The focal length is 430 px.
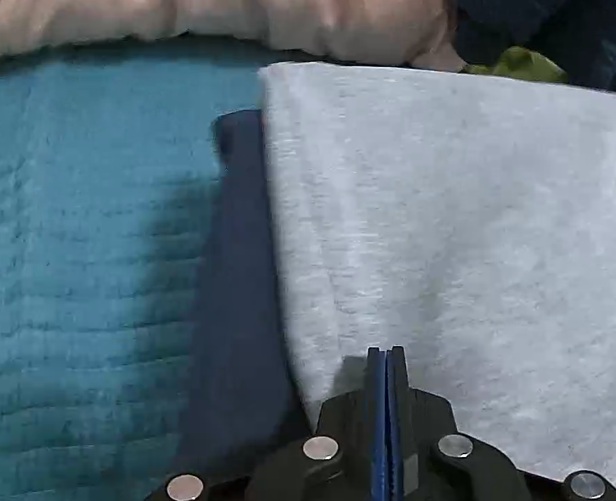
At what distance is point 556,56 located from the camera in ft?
0.87

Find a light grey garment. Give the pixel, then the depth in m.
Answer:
(490, 227), 0.143 m

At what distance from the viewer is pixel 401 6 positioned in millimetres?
295

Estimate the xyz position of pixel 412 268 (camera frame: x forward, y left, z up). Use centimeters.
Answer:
(13.9, -3.5, -0.6)

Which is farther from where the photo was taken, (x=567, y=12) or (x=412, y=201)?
(x=567, y=12)

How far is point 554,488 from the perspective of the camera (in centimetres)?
6.0

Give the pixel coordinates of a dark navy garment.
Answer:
(240, 262)

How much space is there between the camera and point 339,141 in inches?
6.36

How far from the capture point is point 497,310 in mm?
129

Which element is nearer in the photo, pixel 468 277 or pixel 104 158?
pixel 468 277

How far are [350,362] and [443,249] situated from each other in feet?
0.17

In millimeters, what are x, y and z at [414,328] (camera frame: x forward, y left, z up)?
(129, -33, -25)

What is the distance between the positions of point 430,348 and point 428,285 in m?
0.02

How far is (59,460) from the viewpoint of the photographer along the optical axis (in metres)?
0.14

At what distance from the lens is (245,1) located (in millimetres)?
281

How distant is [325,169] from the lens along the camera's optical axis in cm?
15.5

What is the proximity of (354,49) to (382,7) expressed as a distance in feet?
0.17

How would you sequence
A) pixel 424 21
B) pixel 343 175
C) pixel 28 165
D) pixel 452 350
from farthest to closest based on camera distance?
pixel 424 21, pixel 28 165, pixel 343 175, pixel 452 350

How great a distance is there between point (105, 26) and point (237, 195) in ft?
0.74
